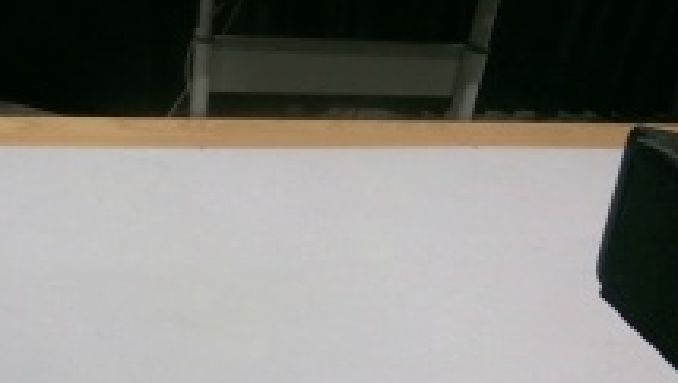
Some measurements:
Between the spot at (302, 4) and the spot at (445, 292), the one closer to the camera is the spot at (445, 292).
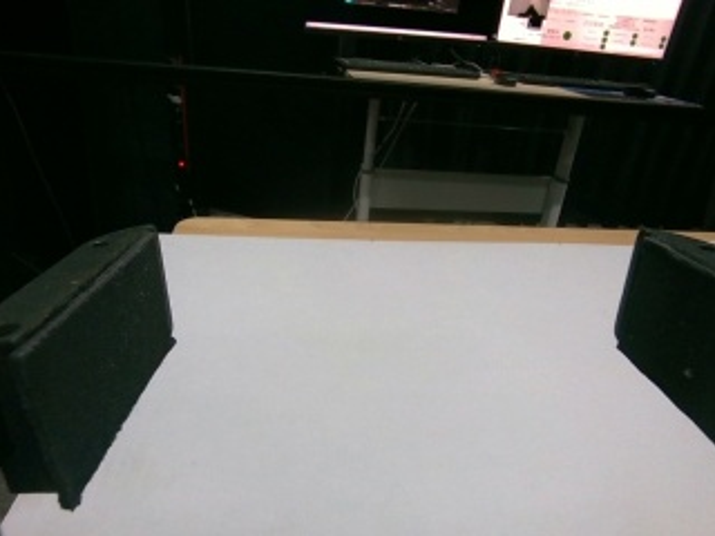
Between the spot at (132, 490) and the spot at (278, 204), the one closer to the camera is the spot at (132, 490).
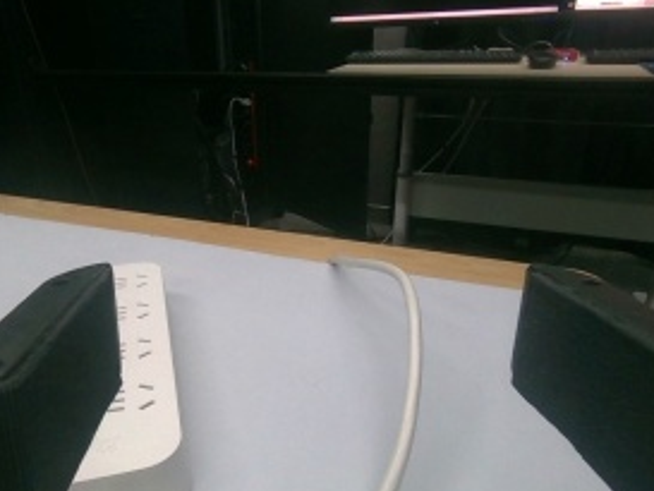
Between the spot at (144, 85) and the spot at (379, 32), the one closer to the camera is the spot at (144, 85).
